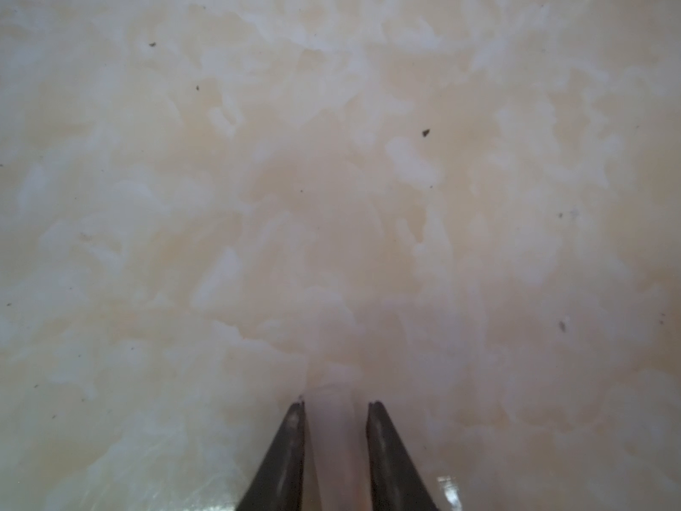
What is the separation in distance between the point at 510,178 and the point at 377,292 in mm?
71

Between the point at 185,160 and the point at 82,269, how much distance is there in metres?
0.054

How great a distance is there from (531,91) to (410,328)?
0.111 metres

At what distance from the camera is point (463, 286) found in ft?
0.358

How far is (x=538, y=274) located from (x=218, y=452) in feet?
0.428

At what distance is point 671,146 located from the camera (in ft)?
0.405

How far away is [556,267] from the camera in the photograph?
0.366 feet

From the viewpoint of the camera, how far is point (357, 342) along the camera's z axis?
10.4cm

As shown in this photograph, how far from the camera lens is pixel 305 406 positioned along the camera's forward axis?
0.099 metres

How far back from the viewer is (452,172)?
0.387 feet

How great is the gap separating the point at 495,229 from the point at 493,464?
78 millimetres

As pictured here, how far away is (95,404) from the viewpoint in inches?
3.83

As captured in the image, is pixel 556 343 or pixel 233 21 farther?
pixel 233 21

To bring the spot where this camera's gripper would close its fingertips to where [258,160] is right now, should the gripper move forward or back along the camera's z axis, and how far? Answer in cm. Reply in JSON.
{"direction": "forward", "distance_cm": 2.2}

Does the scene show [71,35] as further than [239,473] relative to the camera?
Yes

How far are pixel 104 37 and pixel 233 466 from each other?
175 millimetres

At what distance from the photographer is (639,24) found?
0.135 meters

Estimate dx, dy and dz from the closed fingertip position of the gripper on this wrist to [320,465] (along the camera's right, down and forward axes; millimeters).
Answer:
(-4, 15, 2)

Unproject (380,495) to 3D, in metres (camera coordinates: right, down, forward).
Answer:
(0.010, 0.057, 0.072)

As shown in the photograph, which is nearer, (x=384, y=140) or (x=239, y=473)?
(x=239, y=473)

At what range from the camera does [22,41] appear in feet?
0.407

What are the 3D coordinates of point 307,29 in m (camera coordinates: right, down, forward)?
(-0.015, -0.096, 0.130)

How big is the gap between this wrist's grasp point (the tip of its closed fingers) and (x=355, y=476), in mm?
20

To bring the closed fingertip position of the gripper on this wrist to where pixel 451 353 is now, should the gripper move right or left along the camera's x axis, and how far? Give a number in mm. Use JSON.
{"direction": "right", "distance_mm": 43}

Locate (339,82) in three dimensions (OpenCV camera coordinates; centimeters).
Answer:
(0.0, -7.1, 12.5)
